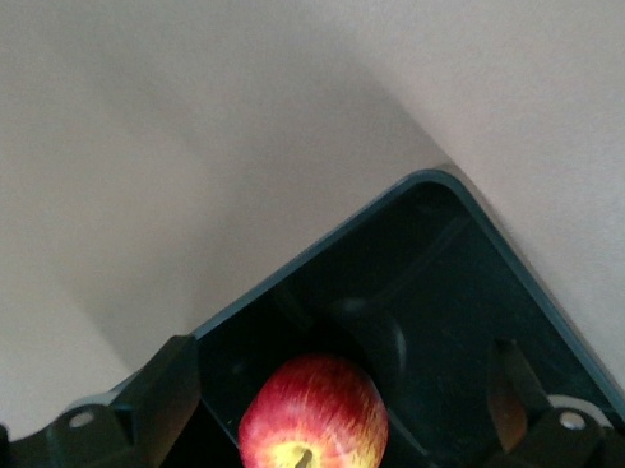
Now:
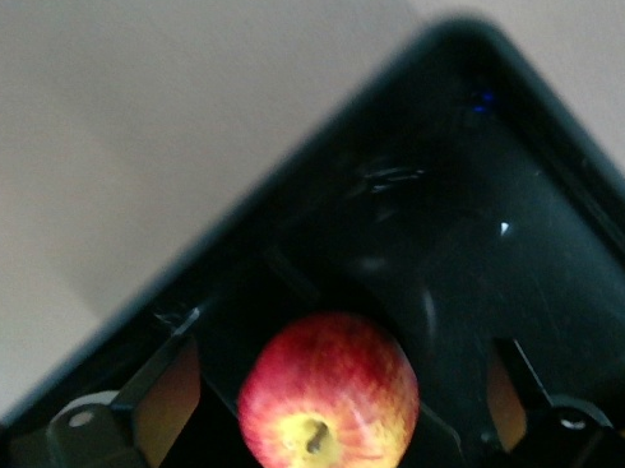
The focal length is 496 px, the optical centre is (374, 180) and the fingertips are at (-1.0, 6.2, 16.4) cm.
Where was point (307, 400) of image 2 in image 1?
[297, 432]
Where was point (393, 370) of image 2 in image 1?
[368, 408]
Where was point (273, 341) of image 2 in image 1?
[271, 379]
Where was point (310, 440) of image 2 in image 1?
[298, 464]
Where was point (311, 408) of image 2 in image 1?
[301, 438]
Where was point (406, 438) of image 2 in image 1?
[376, 464]
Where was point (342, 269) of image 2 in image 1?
[329, 311]
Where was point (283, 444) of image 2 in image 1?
[275, 466]
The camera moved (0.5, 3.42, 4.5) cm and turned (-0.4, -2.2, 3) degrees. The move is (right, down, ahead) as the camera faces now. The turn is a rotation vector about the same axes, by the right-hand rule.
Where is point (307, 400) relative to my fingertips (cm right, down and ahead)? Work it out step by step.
Match in image 1: (297, 432)
Lens distortion: small
With the camera's turn undone = (297, 432) rotated by (0.4, 2.2, -3) degrees = (330, 430)
Disparity in y = 430 - 400 = 30 px
Pixels from centre = 430 - 180 = 250 px
Depth = (focal length · move down - pixels from centre · move ahead) / disparity = (496 · 3.42 - 250 · 4.5) / 30 = (1696.32 - 1125) / 30 = 571.32 / 30 = 19.0 cm
Right of the camera = (x - centre x) · depth / focal length = (307 - 374) · 19.0 / 496 = -2.6 cm
Down from the camera = (y - centre y) · depth / focal length = (400 - 180) · 19.0 / 496 = 8.4 cm
Offset = (right, down, depth) - fingertips = (-2.6, 8.4, 19.0) - (-1.0, 6.2, 16.4) = (-1.6, 2.2, 2.6) cm
Would the fingertips close on that exact spot? no
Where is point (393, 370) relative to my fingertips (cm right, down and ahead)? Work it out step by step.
Match in image 1: (368, 408)
Lens distortion: small, but there's too little parallax to triangulate reliably
Depth by eye ≈ 20.3 cm
Right of the camera = (x - centre x) · depth / focal length = (393 - 374) · 20.3 / 496 = 0.8 cm
Down from the camera = (y - centre y) · depth / focal length = (370 - 180) · 20.3 / 496 = 7.8 cm
Offset = (right, down, depth) - fingertips = (0.8, 7.8, 20.3) - (-1.0, 6.2, 16.4) = (1.8, 1.6, 3.9) cm
Would the fingertips close on that exact spot? no
